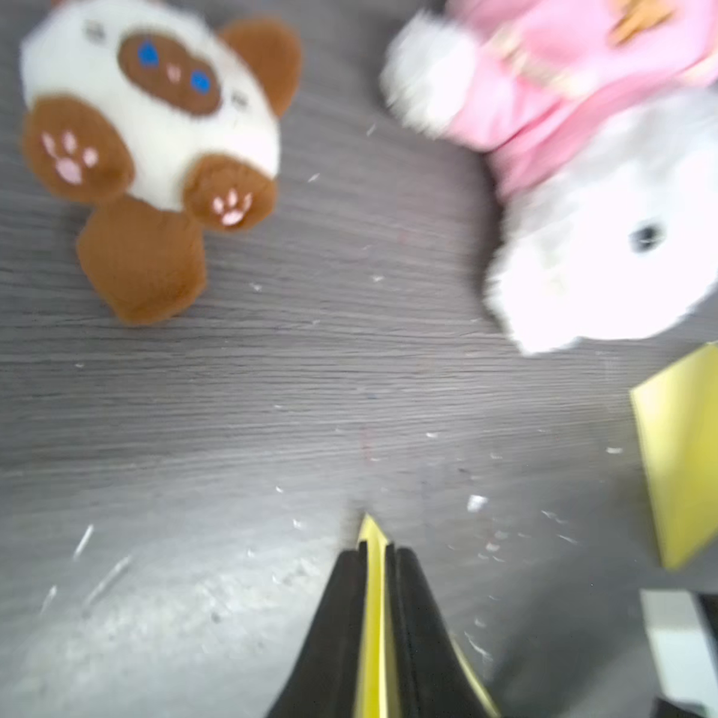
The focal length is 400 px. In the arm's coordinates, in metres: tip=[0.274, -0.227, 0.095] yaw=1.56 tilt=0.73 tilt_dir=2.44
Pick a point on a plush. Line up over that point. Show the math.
Plush: at (156, 98)
Where the gripper would land: (265, 493)
Gap right in the picture ≈ -0.046 m
Gap up in the picture ≈ 0.123 m
Picture right, in the arm's axes = (cos(yaw), sin(yaw)) = (cos(1.56), sin(1.56)) = (0.011, 1.000)
Picture up, in the arm's axes = (-sin(yaw), cos(yaw)) = (-1.000, 0.011)
Move = gap right × picture right + gap up × picture up = -0.046 × (0.011, 1.000) + 0.123 × (-1.000, 0.011) = (-0.124, -0.045) m
Target = tip + move = (0.274, -0.227) + (-0.124, -0.045) = (0.150, -0.272) m
Length of the move = √((-0.124)² + (-0.045)²) = 0.132 m
Lined up before the move (within 0.02 m)? 0.132 ≥ 0.02, so no
